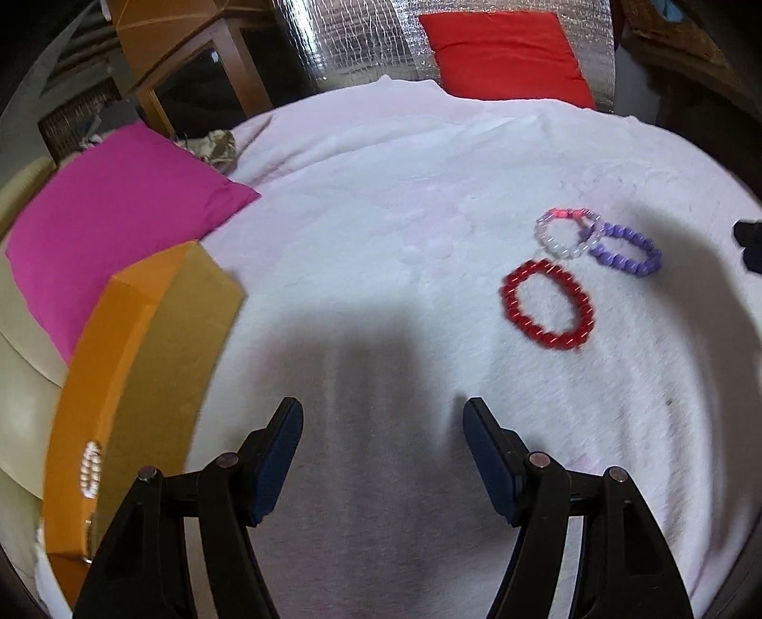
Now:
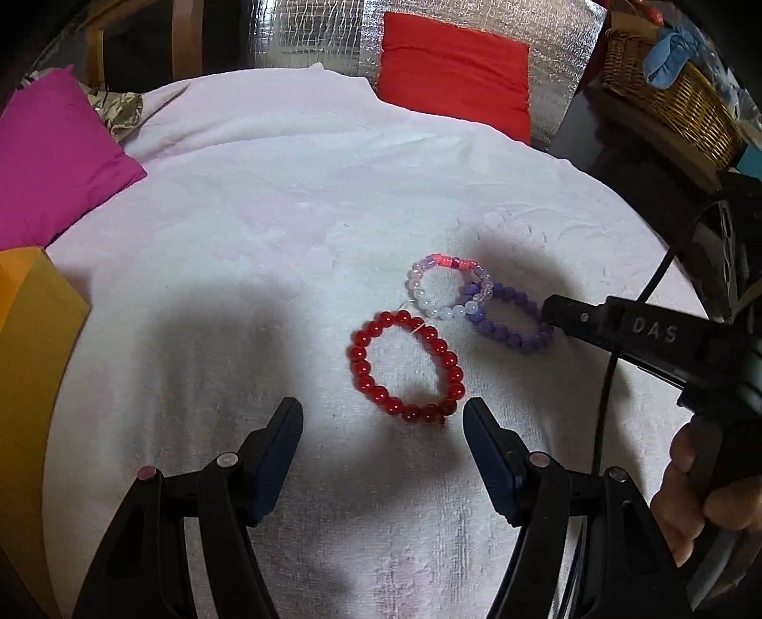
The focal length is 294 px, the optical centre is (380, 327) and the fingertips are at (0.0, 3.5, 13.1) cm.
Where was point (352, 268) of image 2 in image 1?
[489, 228]
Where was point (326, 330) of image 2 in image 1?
[481, 278]
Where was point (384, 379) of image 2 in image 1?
[536, 311]
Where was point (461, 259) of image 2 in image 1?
[573, 209]
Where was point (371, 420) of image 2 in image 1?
[530, 346]
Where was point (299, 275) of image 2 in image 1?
[447, 239]
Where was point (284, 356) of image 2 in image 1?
[451, 302]
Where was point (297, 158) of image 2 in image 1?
[405, 156]
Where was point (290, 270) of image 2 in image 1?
[438, 236]
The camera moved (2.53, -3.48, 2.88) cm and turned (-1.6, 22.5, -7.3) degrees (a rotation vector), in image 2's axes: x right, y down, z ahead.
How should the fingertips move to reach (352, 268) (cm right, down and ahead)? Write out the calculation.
Match in image 1: (489, 228)
Lens distortion: too large to triangulate
Depth ≈ 17.9 cm
Right of the camera = (x − centre x) × depth ÷ focal length = (352 − 380) × 17.9 ÷ 294 = -1.7 cm
Down from the camera = (y − centre y) × depth ÷ focal length = (268 − 327) × 17.9 ÷ 294 = -3.6 cm
Offset = (right, down, depth) − fingertips = (-1.7, -3.6, 17.9) − (0.0, 3.5, 13.1) = (-1.7, -7.1, 4.8) cm
Would the fingertips close on that exact spot? no
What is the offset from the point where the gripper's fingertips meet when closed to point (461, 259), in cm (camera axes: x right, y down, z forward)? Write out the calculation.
Match in image 1: (573, 209)
Lens distortion: too large to triangulate
Depth ≈ 19.6 cm
Right of the camera ≈ 5.7 cm
Down from the camera ≈ -4.8 cm
Offset = (right, down, depth) − fingertips = (5.7, -4.8, 19.6) − (0.0, 3.5, 13.1) = (5.7, -8.3, 6.5) cm
Would the fingertips close on that exact spot? no
